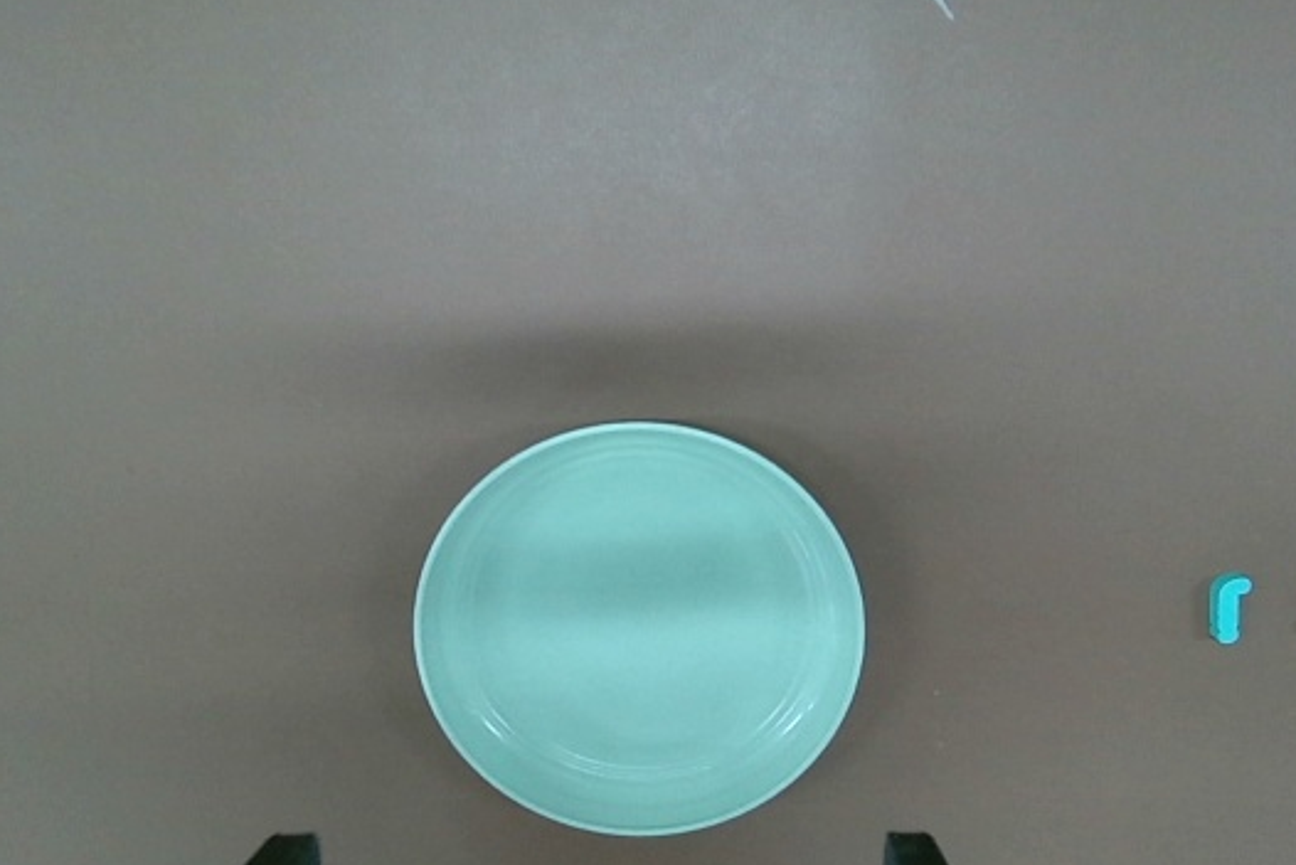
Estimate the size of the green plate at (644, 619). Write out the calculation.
Real size ≈ 19.7 cm
Opposite edges: (415, 629), (863, 629)
Size in pixels = 863 − 415 = 448 px
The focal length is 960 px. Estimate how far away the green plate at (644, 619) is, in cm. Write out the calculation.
Distance = focal length × real size / size in pixels = 960 × 19.7 / 448 = 42.2 cm
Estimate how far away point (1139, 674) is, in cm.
45.4
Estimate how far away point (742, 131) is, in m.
0.388
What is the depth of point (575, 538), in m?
0.429
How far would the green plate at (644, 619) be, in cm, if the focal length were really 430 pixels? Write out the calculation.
Distance = focal length × real size / size in pixels = 430 × 19.7 / 448 = 18.9 cm
